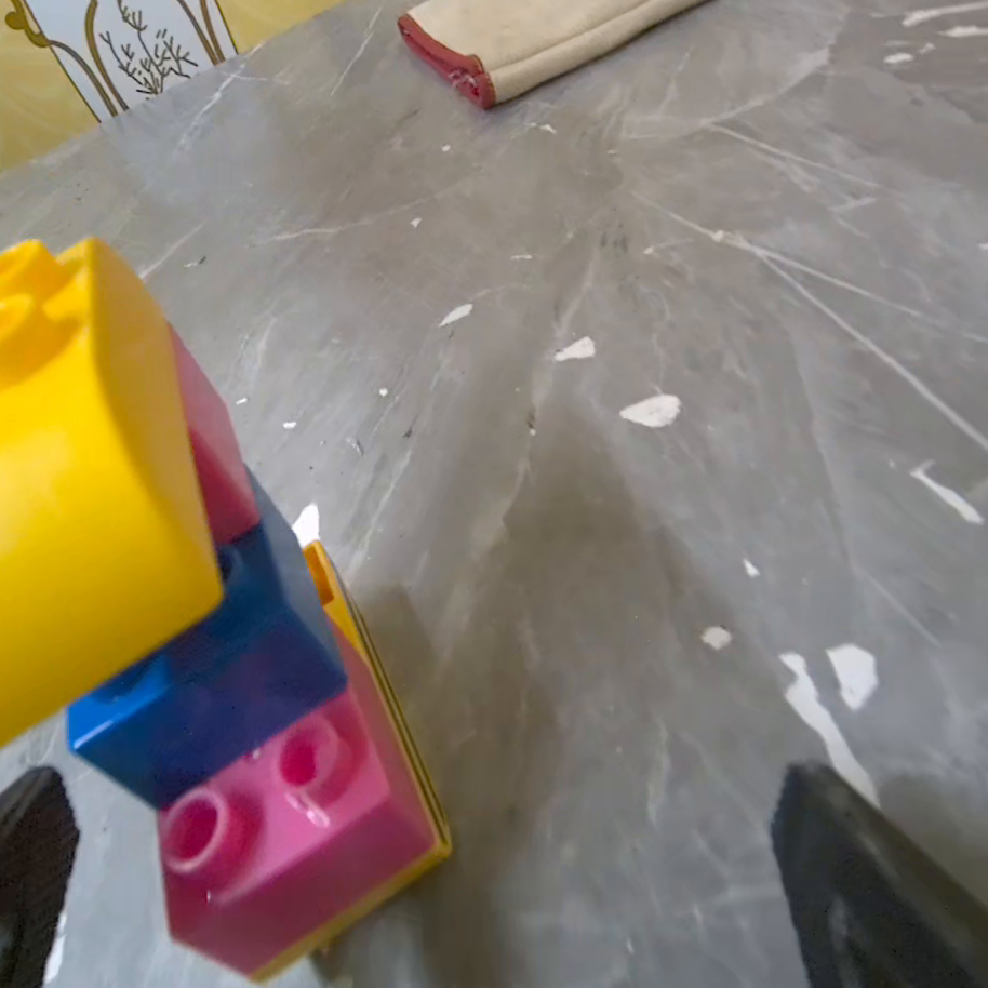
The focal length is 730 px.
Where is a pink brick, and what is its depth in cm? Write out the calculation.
Position in the image: (304, 825)
Edge pixels: (234, 762), (367, 893)
Size in pixels = sqrt((367 - 234)**2 + (893 - 762)**2) = 187 px
Actual size ~ 2.4 cm
Distance = focal length * actual size / size in pixels = 730 * 2.4 / 187 = 9.4 cm
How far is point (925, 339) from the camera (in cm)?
14.6
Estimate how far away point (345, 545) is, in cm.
16.1
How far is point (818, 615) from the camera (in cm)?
11.8
